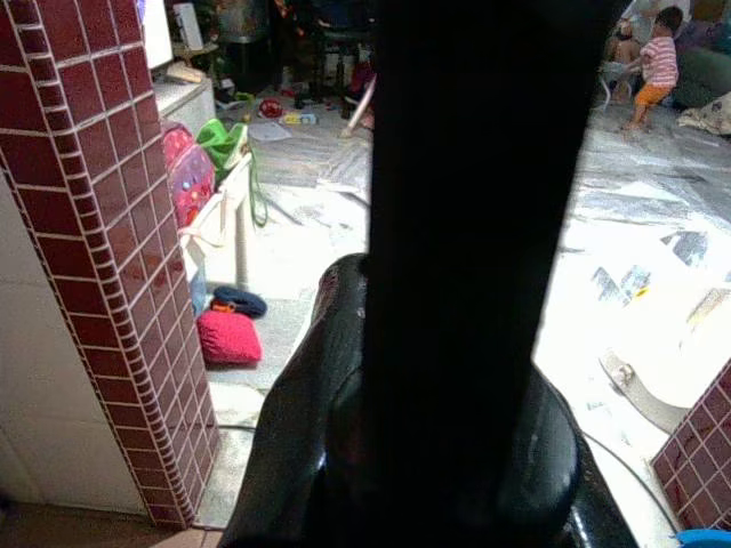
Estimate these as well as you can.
depth of the spot at pixel x=138, y=252 (meters):
0.536
depth of the spot at pixel x=647, y=523 (meters):
0.828
depth of the spot at pixel x=564, y=351 (meters):
1.157
depth of the spot at pixel x=689, y=258 (meters):
1.537
depth of the spot at pixel x=211, y=207 (meters):
0.879
depth of the spot at pixel x=360, y=443 (meters):
0.061
range the spot at pixel x=360, y=443 to the spot at pixel x=211, y=207 (meters):
0.880
distance between the spot at pixel x=564, y=351 and the spot at pixel x=647, y=523 (meters):
0.415
